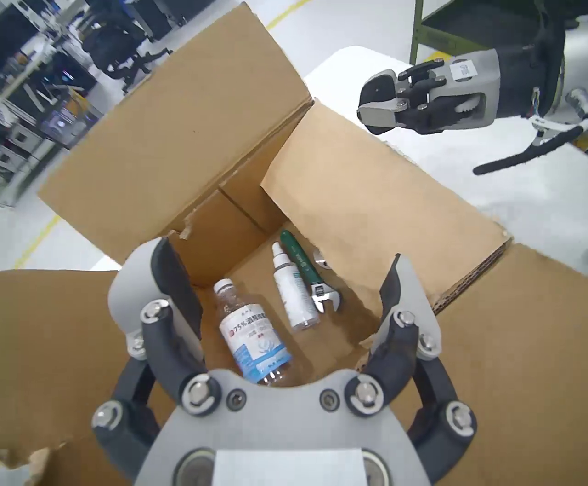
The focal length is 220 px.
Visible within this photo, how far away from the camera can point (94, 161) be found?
0.787 ft

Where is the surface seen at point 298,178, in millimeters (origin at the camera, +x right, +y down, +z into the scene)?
(15, -81, 264)

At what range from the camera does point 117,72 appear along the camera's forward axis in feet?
6.845

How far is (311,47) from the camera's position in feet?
5.119

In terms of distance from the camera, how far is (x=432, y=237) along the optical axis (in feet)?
0.606

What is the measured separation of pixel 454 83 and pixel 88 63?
188.94 inches

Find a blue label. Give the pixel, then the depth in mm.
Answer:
(256, 331), 287 mm

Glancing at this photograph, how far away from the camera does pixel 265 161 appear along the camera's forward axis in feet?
0.911

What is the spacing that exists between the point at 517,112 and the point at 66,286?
17.45 inches

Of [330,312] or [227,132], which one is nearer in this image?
[227,132]

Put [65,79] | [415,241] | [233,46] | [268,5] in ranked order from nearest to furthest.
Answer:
[415,241]
[233,46]
[268,5]
[65,79]

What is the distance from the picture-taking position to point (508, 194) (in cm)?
29.8

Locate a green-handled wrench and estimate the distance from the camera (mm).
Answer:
(307, 275), 326 mm

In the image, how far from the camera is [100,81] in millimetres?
2776

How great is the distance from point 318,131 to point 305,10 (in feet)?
8.060

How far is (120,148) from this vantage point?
24.1 cm

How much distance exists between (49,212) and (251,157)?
2.802m

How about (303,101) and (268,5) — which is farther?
(268,5)

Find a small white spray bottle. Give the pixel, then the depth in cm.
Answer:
[295,295], 31.0 cm

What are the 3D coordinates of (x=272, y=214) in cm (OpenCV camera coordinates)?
(-2.3, -5.0, 35.1)
